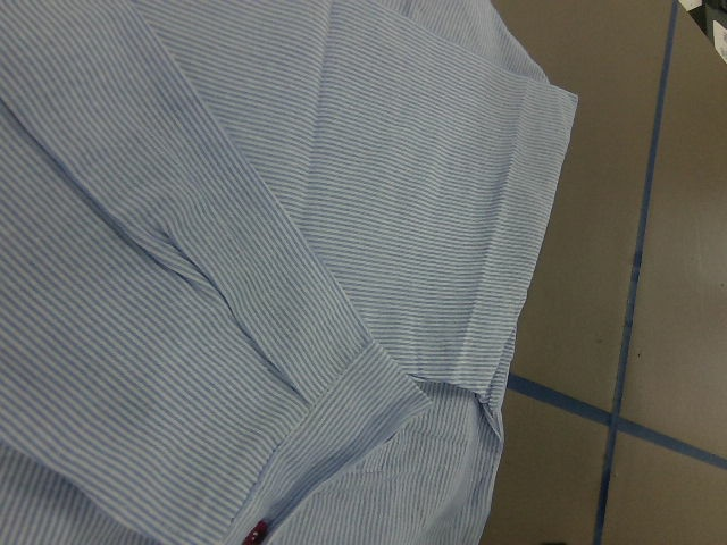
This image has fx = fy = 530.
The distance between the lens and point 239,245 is 229 mm.
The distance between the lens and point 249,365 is 225 mm.
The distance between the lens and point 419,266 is 289 mm.
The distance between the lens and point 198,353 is 213 mm.
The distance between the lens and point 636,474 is 407 mm.
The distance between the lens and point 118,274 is 199 mm.
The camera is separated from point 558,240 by 369 mm.
